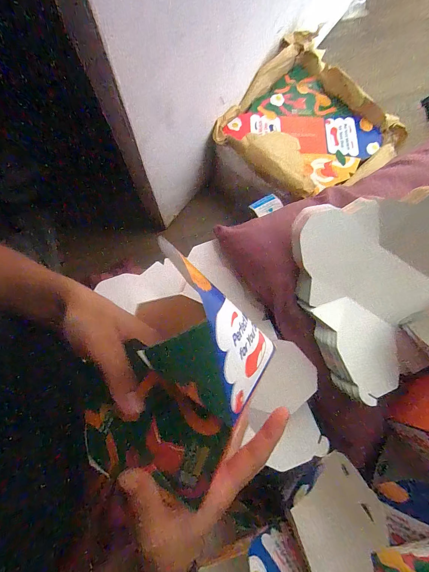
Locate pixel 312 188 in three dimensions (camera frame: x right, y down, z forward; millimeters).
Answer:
(167, -165, 458)

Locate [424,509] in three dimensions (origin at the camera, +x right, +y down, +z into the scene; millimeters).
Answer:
(246, 261, 324)

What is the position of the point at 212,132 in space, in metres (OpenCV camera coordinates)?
(-0.004, -0.290, 0.507)

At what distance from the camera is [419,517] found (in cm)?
32.8

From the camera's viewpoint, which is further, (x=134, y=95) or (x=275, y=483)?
(x=275, y=483)

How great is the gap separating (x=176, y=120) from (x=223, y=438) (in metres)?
0.423

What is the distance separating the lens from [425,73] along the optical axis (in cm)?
70.3

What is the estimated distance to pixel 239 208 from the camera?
51.5 cm

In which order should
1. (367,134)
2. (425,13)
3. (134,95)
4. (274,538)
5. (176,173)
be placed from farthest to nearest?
(425,13)
(367,134)
(176,173)
(274,538)
(134,95)

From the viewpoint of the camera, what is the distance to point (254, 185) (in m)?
0.507

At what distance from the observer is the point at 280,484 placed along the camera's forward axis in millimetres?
364

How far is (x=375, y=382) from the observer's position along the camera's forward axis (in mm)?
332

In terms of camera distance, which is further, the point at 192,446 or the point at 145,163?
the point at 145,163

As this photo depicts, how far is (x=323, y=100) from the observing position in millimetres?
543

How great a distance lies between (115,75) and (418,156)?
1.476 feet

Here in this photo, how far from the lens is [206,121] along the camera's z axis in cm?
47.8

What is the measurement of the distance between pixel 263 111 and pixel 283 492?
0.641 meters

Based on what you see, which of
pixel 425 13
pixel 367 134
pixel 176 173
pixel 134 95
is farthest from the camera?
pixel 425 13

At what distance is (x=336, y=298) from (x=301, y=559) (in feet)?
1.094

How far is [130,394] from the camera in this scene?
174 mm

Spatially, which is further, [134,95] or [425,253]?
[425,253]

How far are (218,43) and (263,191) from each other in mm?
223

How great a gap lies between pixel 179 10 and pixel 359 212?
1.015ft
